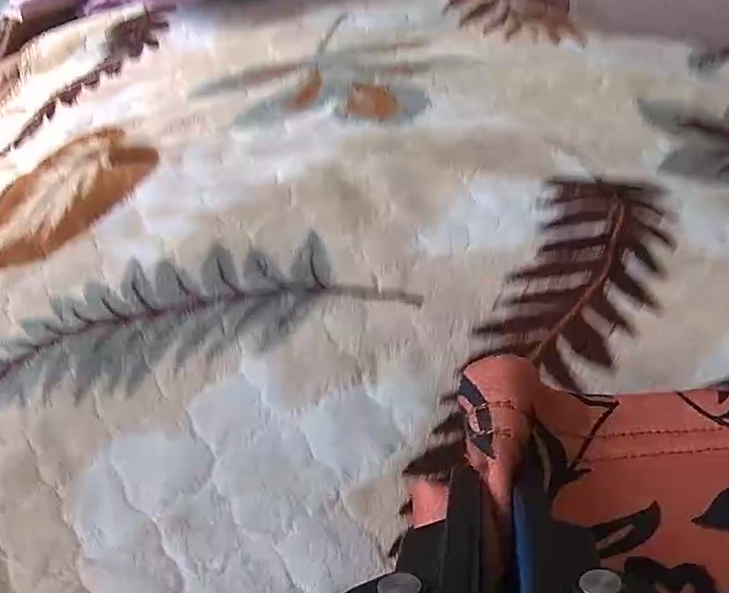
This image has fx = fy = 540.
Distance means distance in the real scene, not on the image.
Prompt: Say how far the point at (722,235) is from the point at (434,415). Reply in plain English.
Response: The segment joining the point at (722,235) and the point at (434,415) has a length of 6.2 inches.

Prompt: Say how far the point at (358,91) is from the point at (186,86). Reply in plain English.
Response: The segment joining the point at (358,91) and the point at (186,86) has a length of 4.8 inches.

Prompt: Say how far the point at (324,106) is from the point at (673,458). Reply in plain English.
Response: The segment joining the point at (324,106) and the point at (673,458) has a length of 9.9 inches.

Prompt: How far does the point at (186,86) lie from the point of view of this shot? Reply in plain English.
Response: The range from the camera to the point at (186,86) is 13.0 inches.

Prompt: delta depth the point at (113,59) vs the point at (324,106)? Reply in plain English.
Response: Measured from the camera, the point at (113,59) sits behind the point at (324,106) by 3.1 inches.

